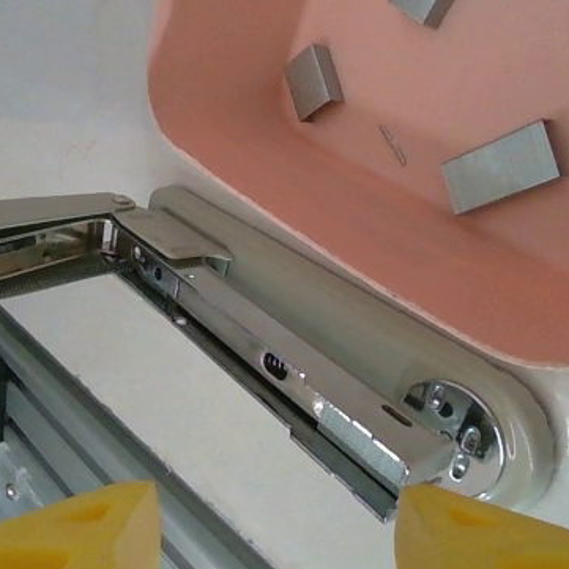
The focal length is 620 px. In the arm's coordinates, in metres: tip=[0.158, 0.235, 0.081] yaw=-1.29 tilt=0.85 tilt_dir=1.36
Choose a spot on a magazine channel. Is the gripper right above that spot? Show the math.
Magazine channel: pixel (273, 366)
Where the gripper would land: (452, 432)
Error right in the picture ≈ -0.047 m
Error up in the picture ≈ 0.007 m
Picture right, in the arm's axes = (cos(yaw), sin(yaw)) = (cos(-1.29), sin(-1.29)) = (0.277, -0.961)
Picture up, in the arm's axes = (-sin(yaw), cos(yaw)) = (0.961, 0.277)
Move = error right × picture right + error up × picture up = -0.047 × (0.277, -0.961) + 0.007 × (0.961, 0.277) = (-0.006, 0.047) m
Target = tip + move = (0.158, 0.235) + (-0.006, 0.047) = (0.152, 0.282) m
Length of the move = √((-0.006)² + 0.047²) = 0.047 m
Lined up (within 0.02 m)? 0.047 ≥ 0.02, so no
